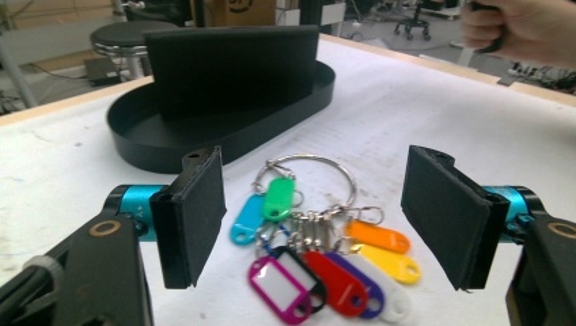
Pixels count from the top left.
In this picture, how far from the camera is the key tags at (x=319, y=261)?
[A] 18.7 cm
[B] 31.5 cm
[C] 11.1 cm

[A] 18.7 cm

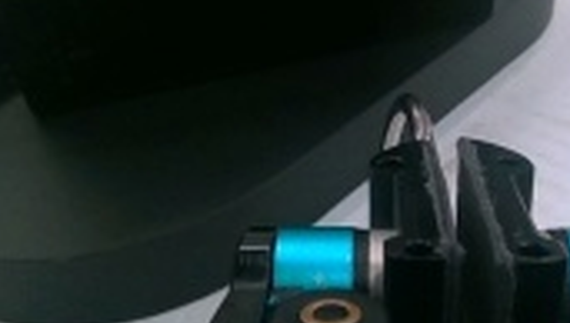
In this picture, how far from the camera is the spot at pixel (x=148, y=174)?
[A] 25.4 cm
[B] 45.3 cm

[A] 25.4 cm

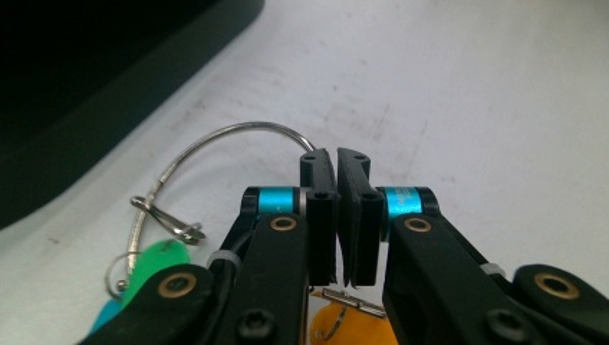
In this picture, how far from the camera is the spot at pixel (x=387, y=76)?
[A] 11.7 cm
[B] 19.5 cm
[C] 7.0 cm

[B] 19.5 cm

